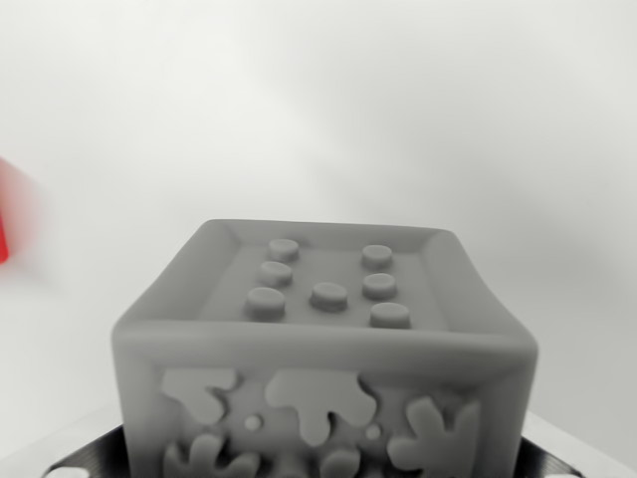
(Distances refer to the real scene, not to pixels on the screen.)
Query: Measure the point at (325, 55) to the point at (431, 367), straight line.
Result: 0.182 metres.
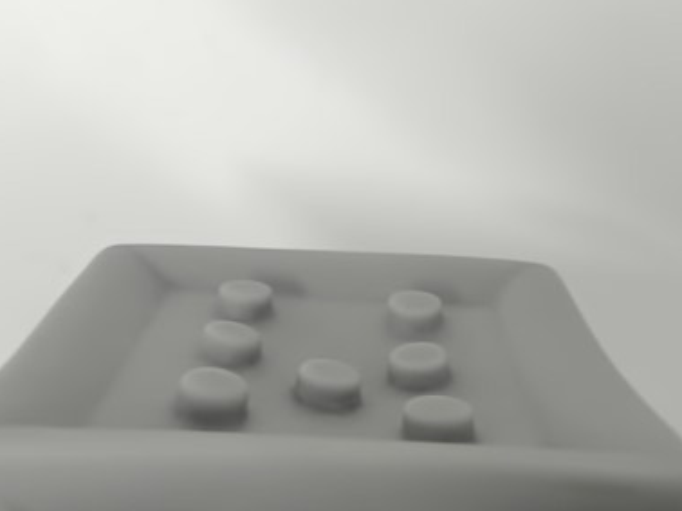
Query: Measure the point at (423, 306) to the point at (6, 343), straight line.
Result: 0.107 metres.
